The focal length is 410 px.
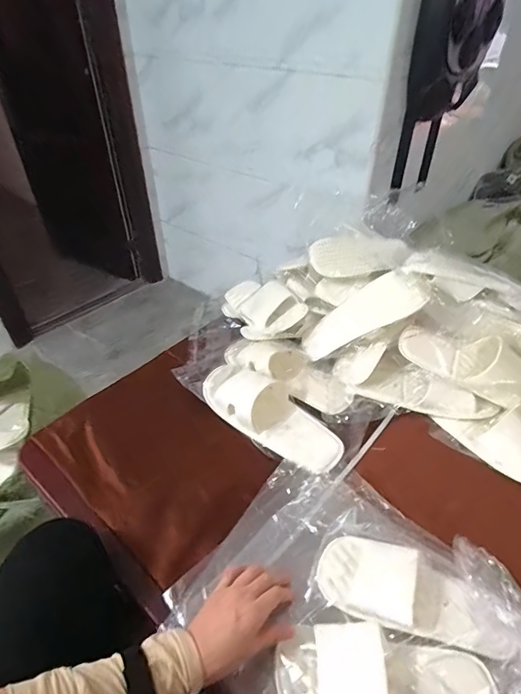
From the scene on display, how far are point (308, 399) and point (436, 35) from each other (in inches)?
48.48

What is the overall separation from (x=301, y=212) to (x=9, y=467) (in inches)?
57.62

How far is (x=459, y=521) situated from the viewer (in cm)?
60.7

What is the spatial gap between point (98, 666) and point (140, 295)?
2294 mm

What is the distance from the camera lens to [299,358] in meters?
0.815

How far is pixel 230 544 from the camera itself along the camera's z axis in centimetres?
55.9

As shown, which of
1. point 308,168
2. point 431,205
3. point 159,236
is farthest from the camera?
point 159,236

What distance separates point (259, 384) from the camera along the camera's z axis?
0.716 m

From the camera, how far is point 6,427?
35.60 inches

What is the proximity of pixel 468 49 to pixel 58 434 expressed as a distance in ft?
5.440

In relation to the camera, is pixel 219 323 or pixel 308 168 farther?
pixel 308 168

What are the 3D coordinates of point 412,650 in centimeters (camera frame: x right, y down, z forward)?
(17.2, 34.5, 46.2)

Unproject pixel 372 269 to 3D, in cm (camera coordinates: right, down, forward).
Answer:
(24.3, -16.8, 88.1)

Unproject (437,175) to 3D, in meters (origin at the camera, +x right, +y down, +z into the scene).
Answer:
(0.836, -0.814, 1.923)

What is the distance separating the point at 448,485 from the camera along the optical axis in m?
0.648

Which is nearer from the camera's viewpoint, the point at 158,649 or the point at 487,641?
the point at 158,649

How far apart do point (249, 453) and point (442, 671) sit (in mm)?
368

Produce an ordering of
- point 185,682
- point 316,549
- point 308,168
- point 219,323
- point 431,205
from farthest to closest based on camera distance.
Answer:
point 431,205 → point 308,168 → point 219,323 → point 316,549 → point 185,682

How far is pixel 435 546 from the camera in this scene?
559 mm

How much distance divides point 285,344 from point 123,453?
366mm

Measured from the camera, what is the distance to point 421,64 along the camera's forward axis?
1.296 m

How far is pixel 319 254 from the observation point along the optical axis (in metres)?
0.915

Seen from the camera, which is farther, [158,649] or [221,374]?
[221,374]
